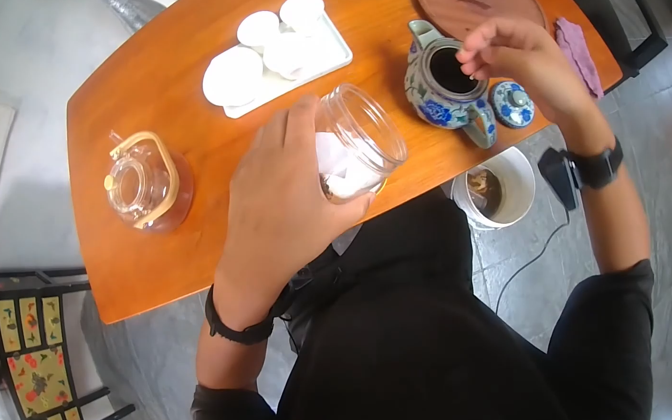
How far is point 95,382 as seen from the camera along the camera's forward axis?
1216mm

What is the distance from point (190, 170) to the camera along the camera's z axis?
0.399 m

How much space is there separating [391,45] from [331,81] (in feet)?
0.364

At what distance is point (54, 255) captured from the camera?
0.943 meters

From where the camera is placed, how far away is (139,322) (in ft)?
3.990

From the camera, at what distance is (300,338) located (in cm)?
57.4

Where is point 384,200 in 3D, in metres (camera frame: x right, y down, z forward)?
(0.064, -0.012, 0.378)

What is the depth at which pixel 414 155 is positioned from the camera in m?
0.375

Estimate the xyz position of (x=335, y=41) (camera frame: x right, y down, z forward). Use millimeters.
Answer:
(5, -243, 375)

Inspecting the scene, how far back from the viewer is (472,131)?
1.129ft

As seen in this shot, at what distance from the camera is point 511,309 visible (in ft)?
3.293

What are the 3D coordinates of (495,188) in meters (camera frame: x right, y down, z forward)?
(0.626, -0.077, 1.024)

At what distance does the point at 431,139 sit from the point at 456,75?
0.097 meters

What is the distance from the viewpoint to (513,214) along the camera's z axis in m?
0.947

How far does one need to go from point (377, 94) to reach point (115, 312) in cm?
61.9

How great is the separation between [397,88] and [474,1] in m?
0.229
